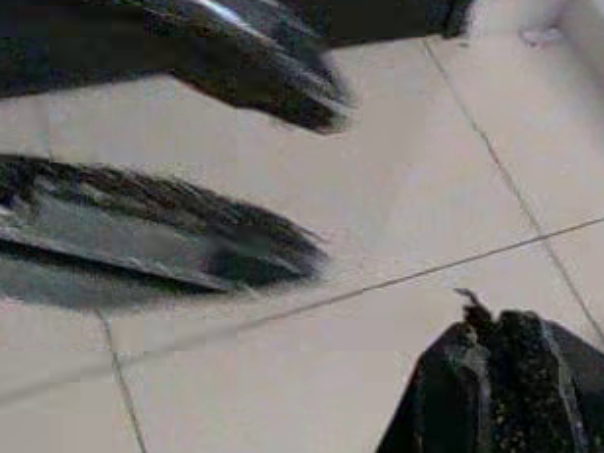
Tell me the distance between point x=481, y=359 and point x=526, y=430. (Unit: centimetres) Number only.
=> 1
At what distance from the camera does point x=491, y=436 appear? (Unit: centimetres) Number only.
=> 7
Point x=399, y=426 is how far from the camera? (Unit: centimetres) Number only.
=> 8
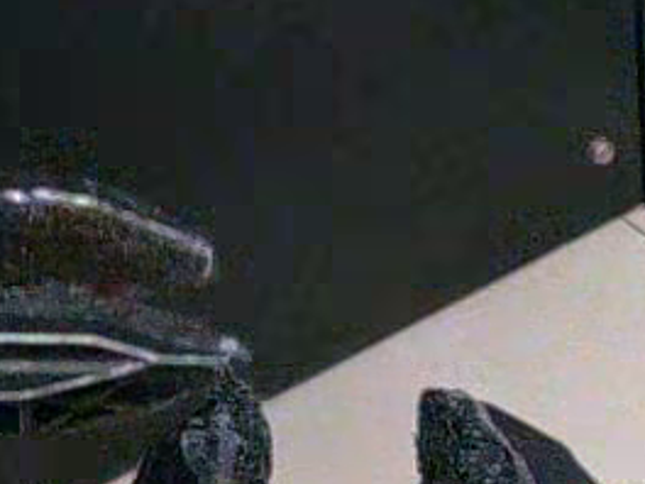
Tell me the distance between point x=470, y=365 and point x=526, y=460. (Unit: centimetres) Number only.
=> 103
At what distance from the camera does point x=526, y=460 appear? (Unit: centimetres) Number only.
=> 9
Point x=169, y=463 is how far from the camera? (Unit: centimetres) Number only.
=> 9
